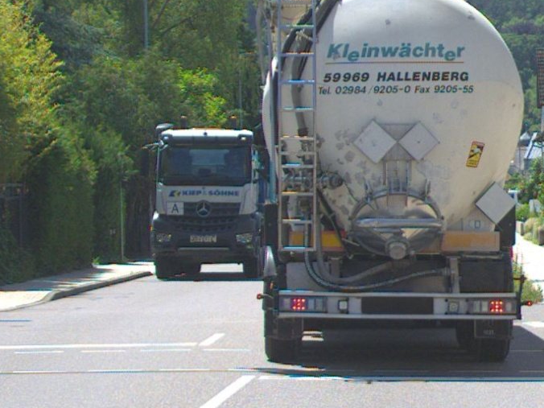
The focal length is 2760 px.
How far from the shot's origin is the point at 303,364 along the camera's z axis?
28.0 metres

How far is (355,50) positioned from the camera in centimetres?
2581

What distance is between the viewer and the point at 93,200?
63.9 m

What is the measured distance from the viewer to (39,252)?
183ft

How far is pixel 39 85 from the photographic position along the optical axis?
56195 mm

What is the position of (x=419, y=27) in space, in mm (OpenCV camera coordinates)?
(1376, -1636, 25765)

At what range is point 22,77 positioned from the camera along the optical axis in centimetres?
5502

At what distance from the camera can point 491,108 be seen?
25759mm

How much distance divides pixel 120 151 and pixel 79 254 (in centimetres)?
1336

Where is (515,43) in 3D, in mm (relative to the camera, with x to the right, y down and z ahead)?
(2290, -1503, 25923)

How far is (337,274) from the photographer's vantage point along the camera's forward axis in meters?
25.9

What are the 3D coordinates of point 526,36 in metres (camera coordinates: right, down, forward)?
(2.41, -1.57, 26.02)

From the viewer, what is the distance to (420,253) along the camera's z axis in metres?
25.5

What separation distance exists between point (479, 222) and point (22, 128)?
2790 centimetres
